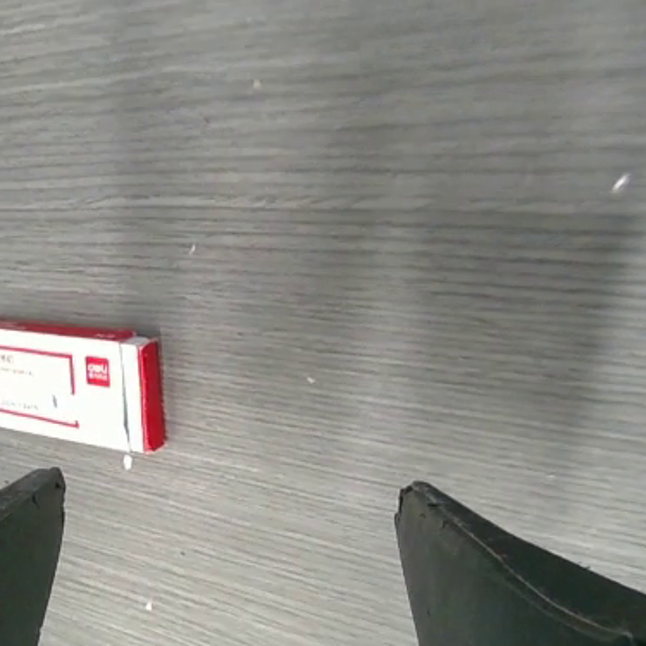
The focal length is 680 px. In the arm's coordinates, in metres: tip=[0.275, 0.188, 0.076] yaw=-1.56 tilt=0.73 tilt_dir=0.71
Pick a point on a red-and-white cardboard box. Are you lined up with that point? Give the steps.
Red-and-white cardboard box: pixel (83, 385)
Going straight down, the gripper lands at: (331, 413)
Gap right in the image ≈ -0.085 m
Gap up in the image ≈ -0.002 m
Image right, in the arm's axes = (cos(yaw), sin(yaw)) = (cos(-1.56), sin(-1.56)) = (0.011, -1.000)
Image up, in the arm's axes = (-sin(yaw), cos(yaw)) = (1.000, 0.011)
Move = gap right × image right + gap up × image up = -0.085 × (0.011, -1.000) + (-0.002) × (1.000, 0.011) = (-0.003, 0.085) m
New position = tip + move = (0.275, 0.188) + (-0.003, 0.085) = (0.272, 0.273) m
Distance to move = √((-0.003)² + 0.085²) = 0.085 m
Lined up (within 0.02 m)? 0.085 ≥ 0.02, so no
